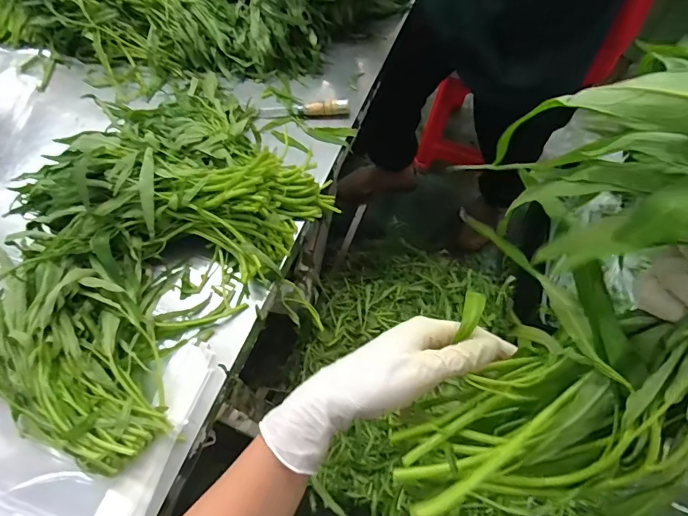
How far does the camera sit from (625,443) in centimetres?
21.1

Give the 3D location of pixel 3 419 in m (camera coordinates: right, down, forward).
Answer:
(-0.461, 0.219, 0.571)

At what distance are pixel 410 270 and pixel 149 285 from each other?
0.69 metres

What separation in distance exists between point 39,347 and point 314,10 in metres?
0.74

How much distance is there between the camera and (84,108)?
0.86 meters

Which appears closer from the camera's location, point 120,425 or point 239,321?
point 120,425

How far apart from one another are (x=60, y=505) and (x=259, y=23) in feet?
2.73

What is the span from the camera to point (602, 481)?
8.98 inches

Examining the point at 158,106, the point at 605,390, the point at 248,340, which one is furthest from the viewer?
the point at 158,106

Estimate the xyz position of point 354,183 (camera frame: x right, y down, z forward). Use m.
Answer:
(0.033, -0.253, 1.476)

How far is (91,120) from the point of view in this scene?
831 mm

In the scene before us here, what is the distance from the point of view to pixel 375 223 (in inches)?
61.58

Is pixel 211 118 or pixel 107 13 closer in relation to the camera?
pixel 211 118

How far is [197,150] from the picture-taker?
70.2 centimetres

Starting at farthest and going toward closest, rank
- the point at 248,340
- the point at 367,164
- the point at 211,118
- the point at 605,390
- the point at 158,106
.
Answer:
the point at 367,164
the point at 158,106
the point at 211,118
the point at 248,340
the point at 605,390

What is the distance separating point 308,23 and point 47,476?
84.6 cm

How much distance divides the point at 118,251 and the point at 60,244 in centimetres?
7.4

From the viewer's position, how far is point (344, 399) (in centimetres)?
28.3

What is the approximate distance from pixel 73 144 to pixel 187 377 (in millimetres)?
422

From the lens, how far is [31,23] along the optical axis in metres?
0.91

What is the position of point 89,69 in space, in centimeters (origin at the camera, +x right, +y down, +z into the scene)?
(-53.4, -39.5, 89.0)

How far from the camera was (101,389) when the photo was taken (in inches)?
21.07
